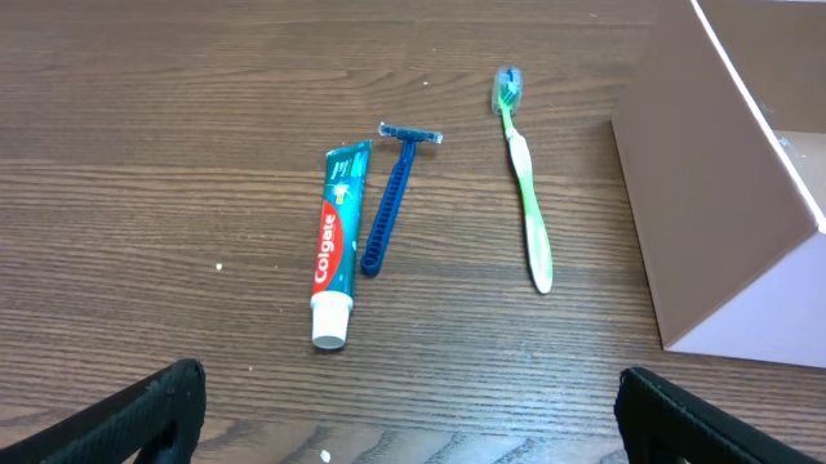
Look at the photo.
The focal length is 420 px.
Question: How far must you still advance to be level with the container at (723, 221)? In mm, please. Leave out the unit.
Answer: 87

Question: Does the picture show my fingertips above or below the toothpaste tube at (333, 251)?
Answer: Below

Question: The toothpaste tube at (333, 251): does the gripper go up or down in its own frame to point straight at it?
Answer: down

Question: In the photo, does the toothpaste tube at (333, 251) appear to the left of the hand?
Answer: Yes

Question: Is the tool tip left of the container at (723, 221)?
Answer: Yes

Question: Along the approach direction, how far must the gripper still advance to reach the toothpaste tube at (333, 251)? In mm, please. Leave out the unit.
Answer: 121

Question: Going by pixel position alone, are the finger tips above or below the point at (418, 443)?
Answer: Above

